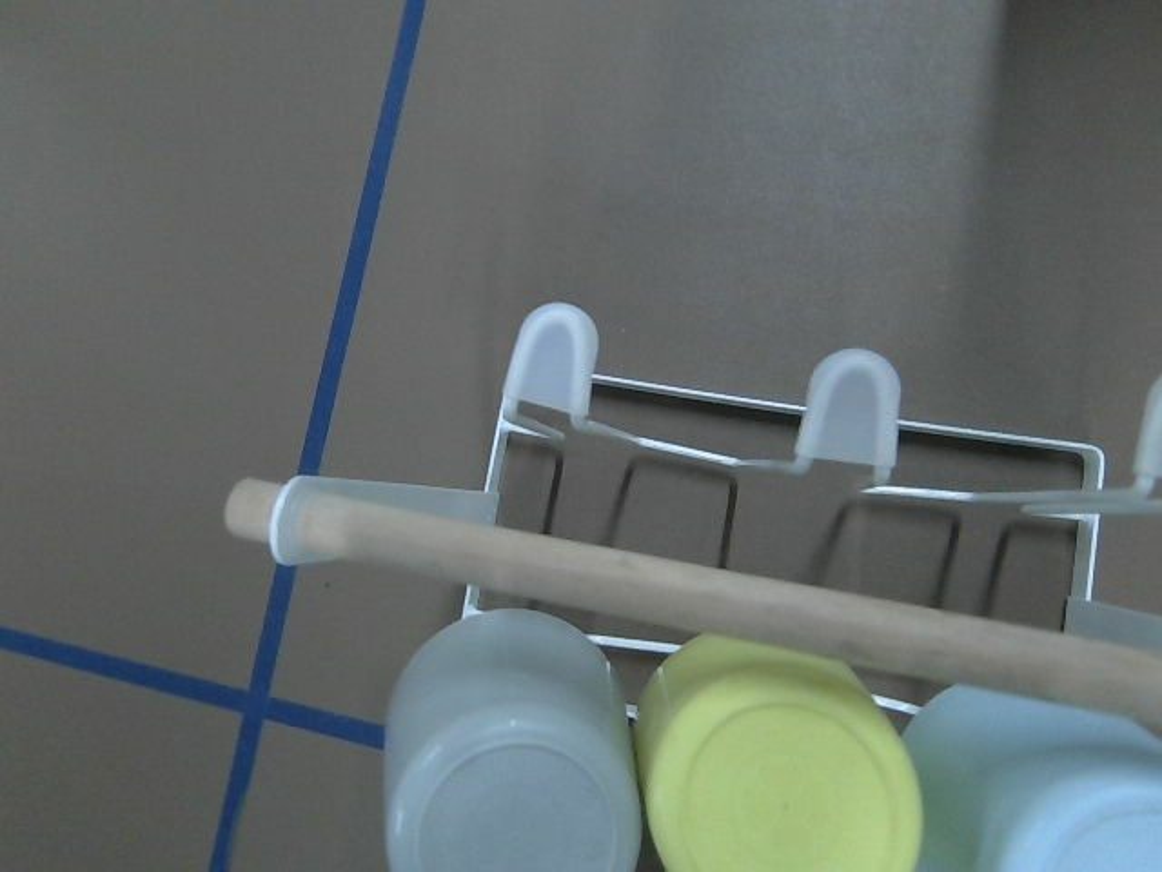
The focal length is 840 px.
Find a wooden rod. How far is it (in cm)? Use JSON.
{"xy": [877, 634], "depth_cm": 16.1}
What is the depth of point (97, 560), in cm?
38.4
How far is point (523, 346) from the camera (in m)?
0.20
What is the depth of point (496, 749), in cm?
18.6
